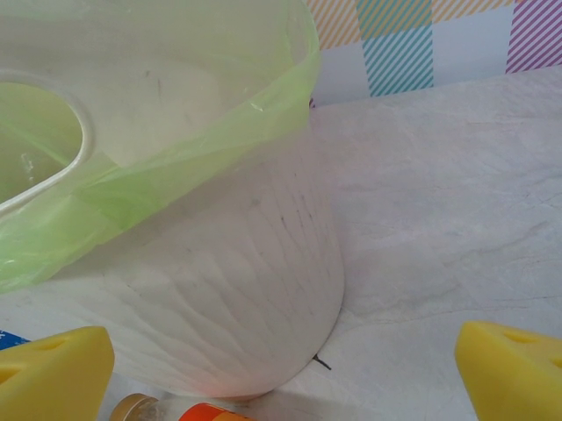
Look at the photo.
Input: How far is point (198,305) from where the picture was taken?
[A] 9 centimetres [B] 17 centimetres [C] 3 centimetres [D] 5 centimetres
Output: [B]
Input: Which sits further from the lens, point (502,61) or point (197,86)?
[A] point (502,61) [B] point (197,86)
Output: [A]
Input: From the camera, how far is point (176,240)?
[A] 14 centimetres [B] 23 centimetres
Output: [A]
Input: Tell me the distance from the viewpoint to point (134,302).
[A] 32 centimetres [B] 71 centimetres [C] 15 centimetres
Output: [C]
